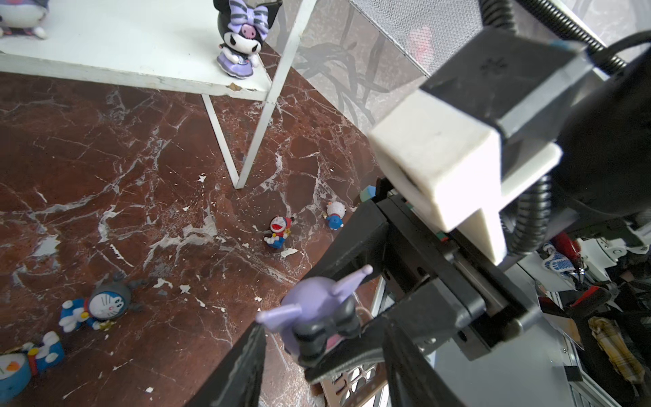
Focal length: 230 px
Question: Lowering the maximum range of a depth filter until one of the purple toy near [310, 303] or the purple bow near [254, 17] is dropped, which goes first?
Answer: The purple bow.

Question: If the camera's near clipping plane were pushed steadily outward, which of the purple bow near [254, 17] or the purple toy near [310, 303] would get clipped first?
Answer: The purple toy.

